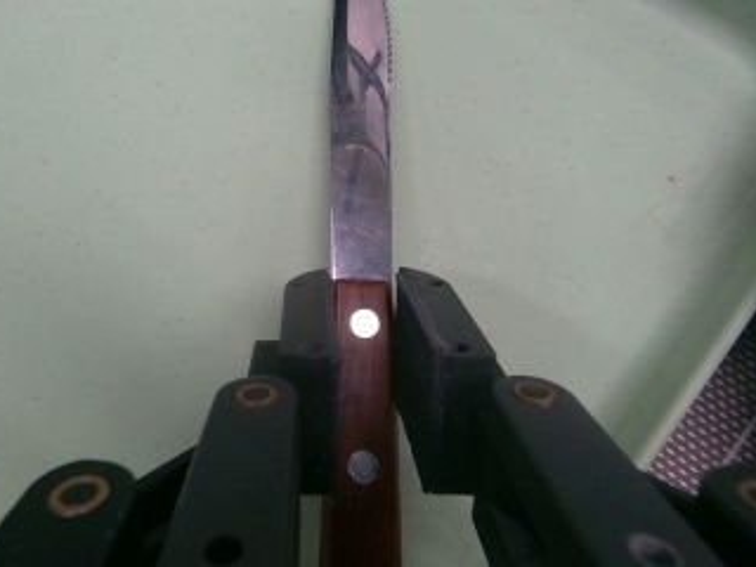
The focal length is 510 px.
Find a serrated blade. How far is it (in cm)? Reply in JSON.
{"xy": [360, 55], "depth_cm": 11.1}
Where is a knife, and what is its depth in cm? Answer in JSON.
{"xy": [360, 542], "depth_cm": 8.2}
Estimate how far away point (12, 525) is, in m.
0.052
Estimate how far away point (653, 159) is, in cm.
12.4
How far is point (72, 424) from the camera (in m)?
0.118
